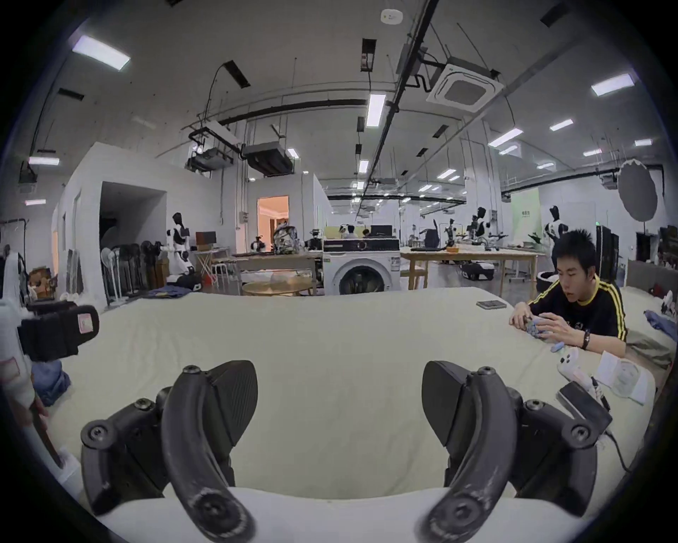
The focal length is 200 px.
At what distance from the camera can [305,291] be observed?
1784 mm

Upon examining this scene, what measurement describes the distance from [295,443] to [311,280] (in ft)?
5.933

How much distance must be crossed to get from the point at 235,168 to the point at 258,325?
21.717 feet

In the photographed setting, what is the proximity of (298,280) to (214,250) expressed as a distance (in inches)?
135.89

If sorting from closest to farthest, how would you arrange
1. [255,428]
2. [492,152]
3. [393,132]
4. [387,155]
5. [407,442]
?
[407,442] → [255,428] → [492,152] → [393,132] → [387,155]

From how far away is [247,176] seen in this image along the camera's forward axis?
19.650 ft

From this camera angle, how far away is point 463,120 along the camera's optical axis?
478.8 cm

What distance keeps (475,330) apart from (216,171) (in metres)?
7.418

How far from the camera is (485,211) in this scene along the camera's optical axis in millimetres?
3437

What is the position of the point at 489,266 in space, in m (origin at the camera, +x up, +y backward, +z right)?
(0.114, -3.492, 3.219)

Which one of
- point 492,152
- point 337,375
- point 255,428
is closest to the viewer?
point 255,428

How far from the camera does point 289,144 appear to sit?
721.4 centimetres

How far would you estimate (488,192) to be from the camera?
5.054 meters

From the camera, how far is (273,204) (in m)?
6.591

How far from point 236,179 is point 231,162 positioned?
1.906ft

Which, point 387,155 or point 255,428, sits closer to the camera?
point 255,428

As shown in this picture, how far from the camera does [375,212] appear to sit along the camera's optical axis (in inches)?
331.43

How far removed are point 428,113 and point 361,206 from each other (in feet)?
15.314

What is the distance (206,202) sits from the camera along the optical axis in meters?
5.080

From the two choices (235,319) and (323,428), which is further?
(235,319)

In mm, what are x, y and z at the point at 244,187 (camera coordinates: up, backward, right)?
(2830, -5926, -3200)

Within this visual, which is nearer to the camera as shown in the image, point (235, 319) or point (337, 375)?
point (337, 375)

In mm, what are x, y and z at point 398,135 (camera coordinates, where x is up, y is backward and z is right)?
(5634, -6844, 2485)
